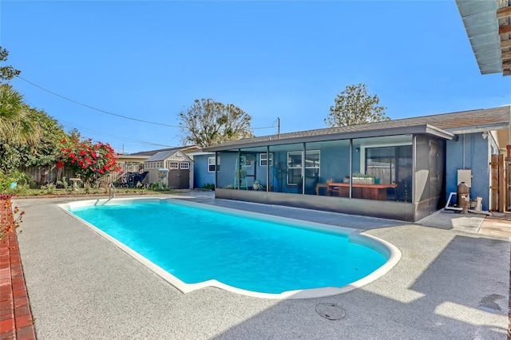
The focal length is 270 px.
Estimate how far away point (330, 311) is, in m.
2.49
